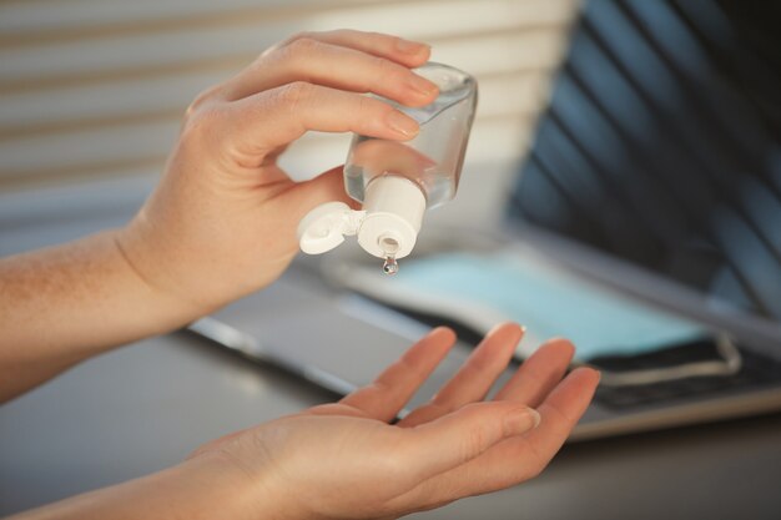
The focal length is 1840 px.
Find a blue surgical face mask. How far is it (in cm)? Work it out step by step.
Location: (533, 303)
Opposite edges: (373, 283), (703, 336)
Apparent span = √((703 - 373)² + (336 - 283)²) = 334 px
Real span ≈ 16.8 cm
Depth = focal length · real span / apparent span = 1840 · 16.8 / 334 = 92.6 cm
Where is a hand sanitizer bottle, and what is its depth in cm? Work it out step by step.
Location: (401, 175)
Opposite edges: (323, 252), (475, 82)
Apparent span = √((475 - 323)² + (252 - 82)²) = 228 px
Real span ≈ 8.7 cm
Depth = focal length · real span / apparent span = 1840 · 8.7 / 228 = 70.2 cm
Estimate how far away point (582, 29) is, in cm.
110.3
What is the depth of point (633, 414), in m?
0.78
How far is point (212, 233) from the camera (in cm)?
78.9
